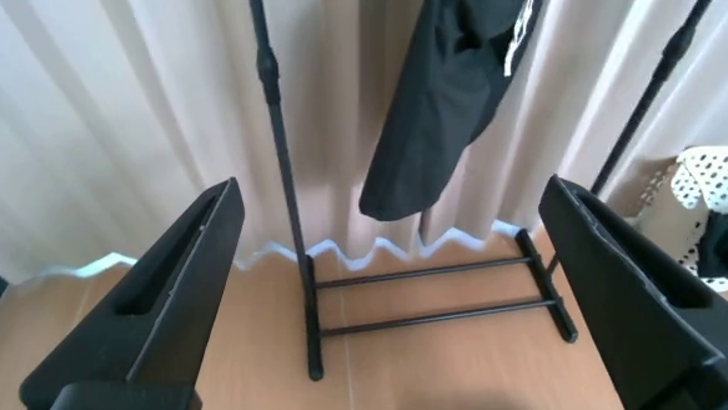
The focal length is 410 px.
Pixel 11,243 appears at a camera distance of 122.2 cm.
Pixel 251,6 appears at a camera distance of 57.9 cm.
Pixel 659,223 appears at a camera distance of 128.0 cm.
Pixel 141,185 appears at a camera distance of 112.7 cm.
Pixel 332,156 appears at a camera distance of 111.2 cm.
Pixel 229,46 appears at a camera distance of 86.4 cm.
